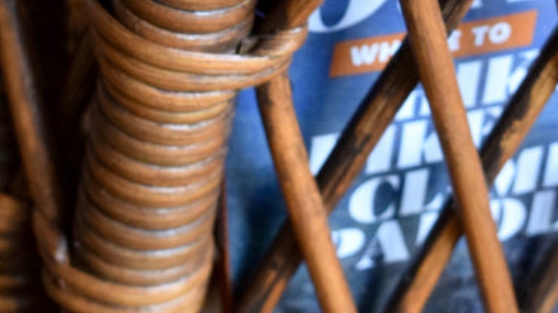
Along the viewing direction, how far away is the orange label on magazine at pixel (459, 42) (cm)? 52 cm
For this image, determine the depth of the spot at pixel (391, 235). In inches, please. 22 in
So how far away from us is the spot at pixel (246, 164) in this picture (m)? 0.52 m
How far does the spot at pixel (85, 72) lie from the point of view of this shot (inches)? 20 in
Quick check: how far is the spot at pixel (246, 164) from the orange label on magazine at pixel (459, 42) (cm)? 7 cm
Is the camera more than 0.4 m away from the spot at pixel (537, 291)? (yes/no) Yes
